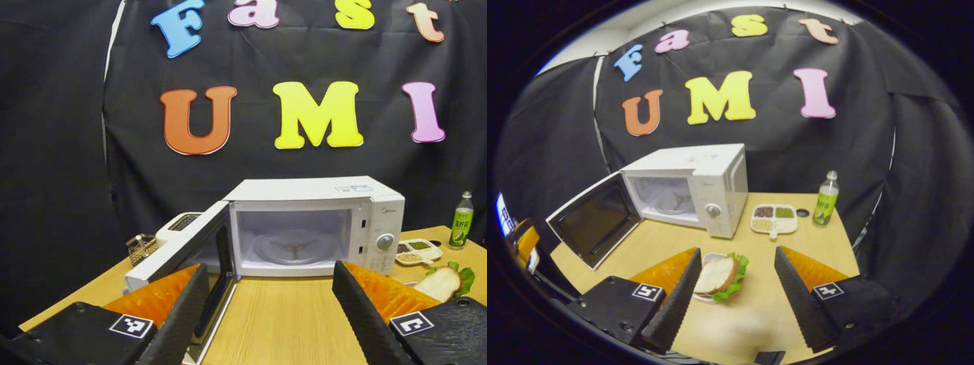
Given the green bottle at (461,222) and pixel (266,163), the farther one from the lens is pixel (266,163).
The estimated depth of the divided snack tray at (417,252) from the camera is 21.1 inches.
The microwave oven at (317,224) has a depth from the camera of 26.4 inches.
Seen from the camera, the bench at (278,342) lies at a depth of 13.2 inches.
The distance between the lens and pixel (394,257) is 17.8 inches.
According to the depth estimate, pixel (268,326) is 15.1 inches from the camera.
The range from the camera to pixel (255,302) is 18.4 inches.
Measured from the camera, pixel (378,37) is 29.4 inches away.
